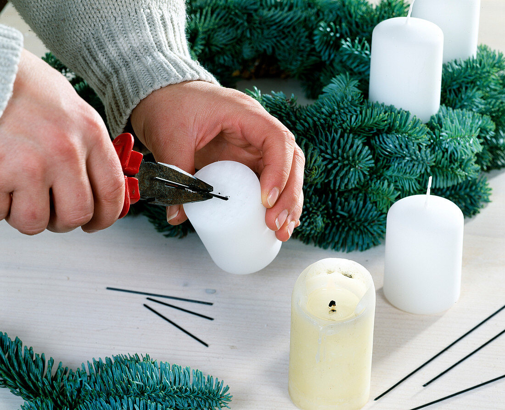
(1) To grasp the straight wire located at 159,296, what opening width is needed (centimetres)? Number only.
Solution: 0.2
(2) Judging by the image, how wide do you think the white pillar candle located at 331,337 is (centimetres)? Number only.
Solution: 5.4
(3) Could you estimate how far the pliers located at 156,180 is from the camera (centimetres)? Number only.
Solution: 59.4
(4) The straight wire located at 159,296, length end to end (centimetres)? Number only.
Solution: 8.5
(5) How wide should I open the fingers to get around the pliers located at 156,180 (centimetres)? Number only.
Solution: 4.8
(6) Which of the white pillar candle located at 331,337 and the straight wire located at 159,296 is at the front, depth-wise?
Solution: white pillar candle
